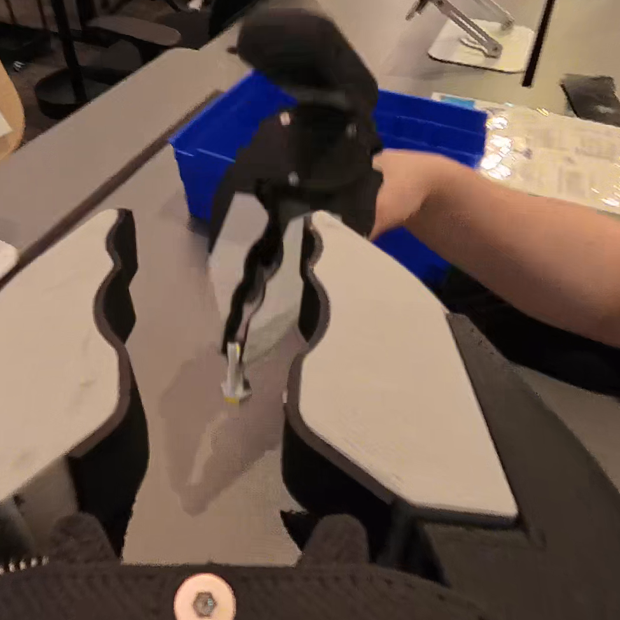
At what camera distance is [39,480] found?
0.206 ft

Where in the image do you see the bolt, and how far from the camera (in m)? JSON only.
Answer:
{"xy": [234, 376], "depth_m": 0.282}

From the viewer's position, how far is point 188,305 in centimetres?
49.2

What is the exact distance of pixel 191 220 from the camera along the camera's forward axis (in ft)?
1.878

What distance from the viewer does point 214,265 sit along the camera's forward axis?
0.932 feet

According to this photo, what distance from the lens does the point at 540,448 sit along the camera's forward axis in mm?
78

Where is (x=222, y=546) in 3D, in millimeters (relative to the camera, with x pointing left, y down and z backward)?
(65, 158, -365)

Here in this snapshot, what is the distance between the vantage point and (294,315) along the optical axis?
0.887 feet

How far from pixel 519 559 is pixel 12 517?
59 millimetres

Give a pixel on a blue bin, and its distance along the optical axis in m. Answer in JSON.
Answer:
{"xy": [205, 162], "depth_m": 0.496}

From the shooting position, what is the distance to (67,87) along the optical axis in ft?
6.465

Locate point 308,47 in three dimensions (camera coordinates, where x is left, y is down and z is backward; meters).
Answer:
(0.003, -0.113, -0.211)

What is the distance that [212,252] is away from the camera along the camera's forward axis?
283mm
